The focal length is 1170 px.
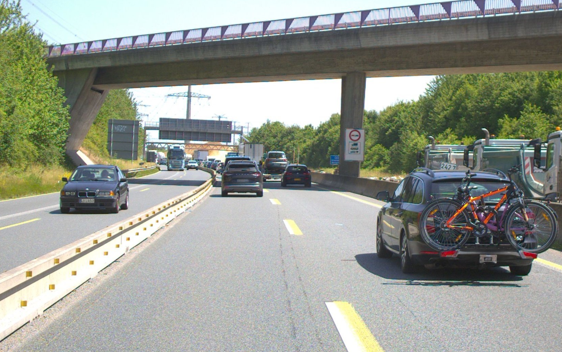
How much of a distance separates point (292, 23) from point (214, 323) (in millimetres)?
63984

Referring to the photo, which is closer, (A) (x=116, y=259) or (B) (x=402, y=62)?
(A) (x=116, y=259)

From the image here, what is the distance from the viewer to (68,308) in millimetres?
11904

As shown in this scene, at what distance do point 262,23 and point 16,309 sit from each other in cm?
6738

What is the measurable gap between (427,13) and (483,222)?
51109mm

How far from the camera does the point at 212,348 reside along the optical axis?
9.58 metres

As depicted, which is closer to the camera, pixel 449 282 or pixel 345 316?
pixel 345 316

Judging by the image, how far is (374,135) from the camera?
235ft

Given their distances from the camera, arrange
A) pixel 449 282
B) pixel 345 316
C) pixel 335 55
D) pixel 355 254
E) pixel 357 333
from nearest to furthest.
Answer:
1. pixel 357 333
2. pixel 345 316
3. pixel 449 282
4. pixel 355 254
5. pixel 335 55

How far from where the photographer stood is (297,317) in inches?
451

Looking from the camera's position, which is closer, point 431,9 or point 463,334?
point 463,334

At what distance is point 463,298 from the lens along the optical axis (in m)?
13.3

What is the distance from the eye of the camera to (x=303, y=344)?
9.78 metres

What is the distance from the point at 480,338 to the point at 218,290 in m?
4.27

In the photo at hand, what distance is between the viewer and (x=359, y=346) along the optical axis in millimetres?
9688

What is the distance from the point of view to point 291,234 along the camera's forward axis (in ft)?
79.1

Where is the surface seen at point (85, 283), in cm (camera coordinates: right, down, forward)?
(-225, 123, 1343)

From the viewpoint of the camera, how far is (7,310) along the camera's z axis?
32.0 ft

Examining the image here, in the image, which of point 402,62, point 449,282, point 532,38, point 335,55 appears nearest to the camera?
point 449,282

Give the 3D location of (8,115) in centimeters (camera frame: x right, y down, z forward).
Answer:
(-1241, -271, 5312)

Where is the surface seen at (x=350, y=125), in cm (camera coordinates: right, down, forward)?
(466, -336, 7832)

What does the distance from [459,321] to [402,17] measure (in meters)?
55.5

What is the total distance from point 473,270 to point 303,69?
64107mm
